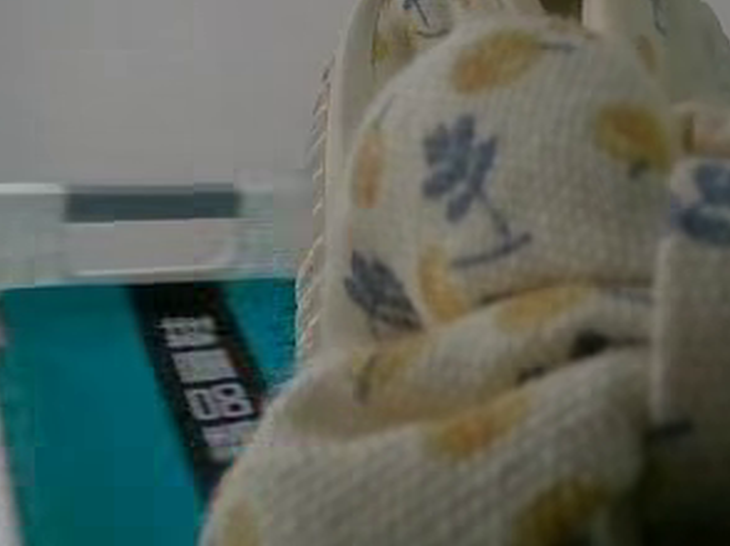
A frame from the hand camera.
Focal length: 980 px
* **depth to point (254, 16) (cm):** 65
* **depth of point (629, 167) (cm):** 7
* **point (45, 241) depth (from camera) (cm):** 43
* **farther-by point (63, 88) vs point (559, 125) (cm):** 59
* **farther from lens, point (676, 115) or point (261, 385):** point (261, 385)
